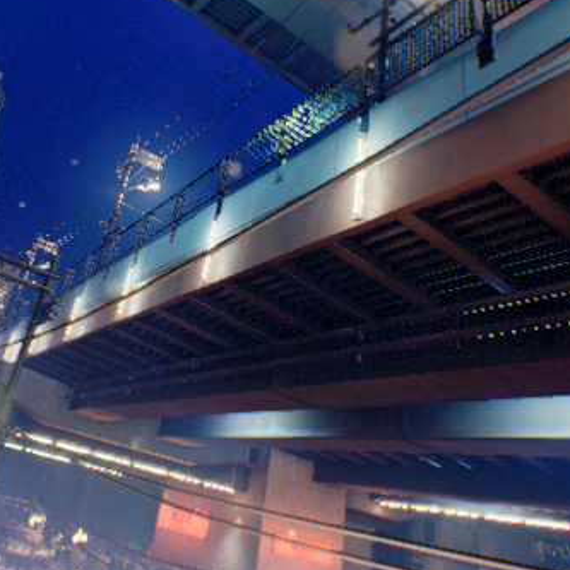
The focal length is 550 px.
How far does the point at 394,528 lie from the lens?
143ft

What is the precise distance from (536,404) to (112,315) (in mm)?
12523

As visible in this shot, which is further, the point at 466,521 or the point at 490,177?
the point at 466,521

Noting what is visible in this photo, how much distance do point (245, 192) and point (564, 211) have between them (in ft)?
23.0

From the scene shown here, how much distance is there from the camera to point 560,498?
87.2 ft

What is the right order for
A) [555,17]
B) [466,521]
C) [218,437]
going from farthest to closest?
1. [466,521]
2. [218,437]
3. [555,17]

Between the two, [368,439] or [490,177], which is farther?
[368,439]

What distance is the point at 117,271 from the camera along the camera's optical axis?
62.8 ft

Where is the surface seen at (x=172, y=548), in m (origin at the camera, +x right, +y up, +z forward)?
(-8.23, -18.12, 39.65)

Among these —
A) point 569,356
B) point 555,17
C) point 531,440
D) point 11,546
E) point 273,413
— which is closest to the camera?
point 555,17

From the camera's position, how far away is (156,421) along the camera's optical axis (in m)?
31.1

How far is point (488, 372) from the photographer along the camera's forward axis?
1182 cm

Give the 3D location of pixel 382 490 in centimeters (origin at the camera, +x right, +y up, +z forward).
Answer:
(511, -1153, 3471)

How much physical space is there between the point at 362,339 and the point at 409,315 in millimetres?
1715

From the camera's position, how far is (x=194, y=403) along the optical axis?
20.1 metres

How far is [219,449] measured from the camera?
3350 centimetres

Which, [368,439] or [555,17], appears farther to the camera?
[368,439]

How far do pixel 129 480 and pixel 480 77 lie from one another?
67.9 meters

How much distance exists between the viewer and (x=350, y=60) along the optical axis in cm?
2412

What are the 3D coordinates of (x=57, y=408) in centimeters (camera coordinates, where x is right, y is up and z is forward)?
(-1186, -634, 2750)

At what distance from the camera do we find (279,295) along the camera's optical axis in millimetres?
14004

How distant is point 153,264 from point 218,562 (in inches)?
1012

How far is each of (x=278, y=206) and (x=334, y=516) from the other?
99.2ft
